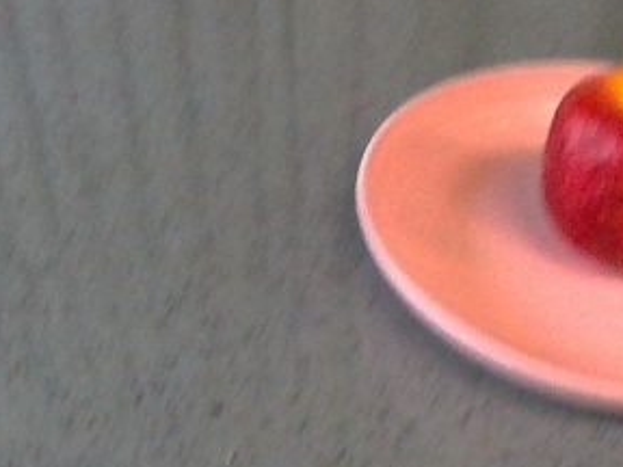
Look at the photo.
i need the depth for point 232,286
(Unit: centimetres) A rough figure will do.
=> Its depth is about 32 centimetres.
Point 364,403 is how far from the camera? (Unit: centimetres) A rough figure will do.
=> Estimated at 27 centimetres.
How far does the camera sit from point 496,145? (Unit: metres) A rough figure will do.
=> Approximately 0.38 metres.
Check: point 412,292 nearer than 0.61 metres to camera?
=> yes
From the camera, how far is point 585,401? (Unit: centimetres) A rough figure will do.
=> I'd estimate 26 centimetres.
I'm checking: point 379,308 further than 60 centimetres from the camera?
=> no
